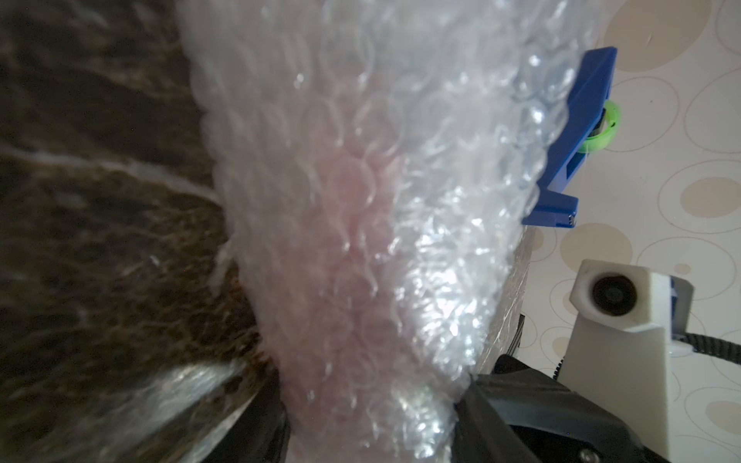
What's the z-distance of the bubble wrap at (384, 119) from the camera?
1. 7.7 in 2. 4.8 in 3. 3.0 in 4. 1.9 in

4

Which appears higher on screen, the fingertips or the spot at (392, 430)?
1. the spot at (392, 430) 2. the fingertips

2

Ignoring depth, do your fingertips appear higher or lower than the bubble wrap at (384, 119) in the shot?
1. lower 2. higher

1

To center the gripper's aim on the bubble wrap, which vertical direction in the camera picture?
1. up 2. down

1

